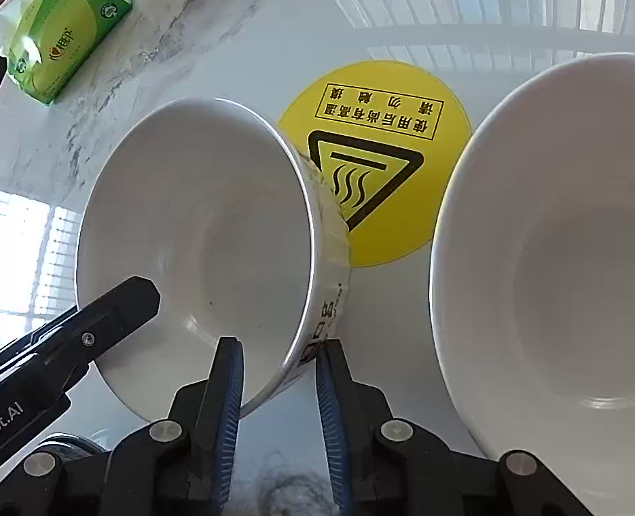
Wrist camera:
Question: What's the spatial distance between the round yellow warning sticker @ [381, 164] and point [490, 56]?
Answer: approximately 7.2 centimeters

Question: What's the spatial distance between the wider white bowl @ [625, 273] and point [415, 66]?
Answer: approximately 12.5 centimeters

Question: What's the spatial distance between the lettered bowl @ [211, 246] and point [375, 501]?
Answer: approximately 13.4 centimeters

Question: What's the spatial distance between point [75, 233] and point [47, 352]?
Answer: approximately 18.1 centimeters

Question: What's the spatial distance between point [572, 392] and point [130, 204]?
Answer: approximately 18.7 centimeters

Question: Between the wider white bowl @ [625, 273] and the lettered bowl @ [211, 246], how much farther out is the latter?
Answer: approximately 5.6 centimeters

